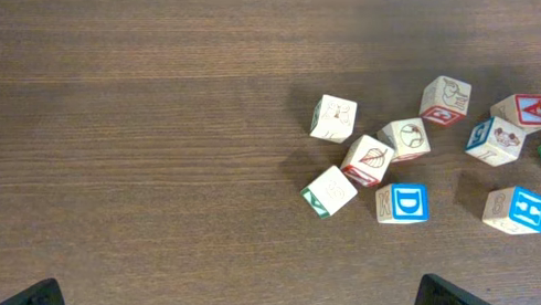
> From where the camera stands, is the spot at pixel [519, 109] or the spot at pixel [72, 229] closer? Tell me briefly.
The spot at pixel [72, 229] is in front.
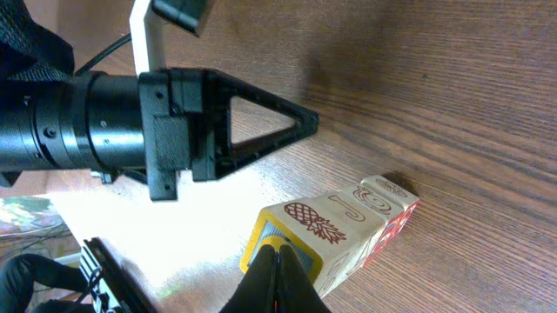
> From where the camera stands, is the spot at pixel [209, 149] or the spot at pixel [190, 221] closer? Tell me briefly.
The spot at pixel [209, 149] is in front.
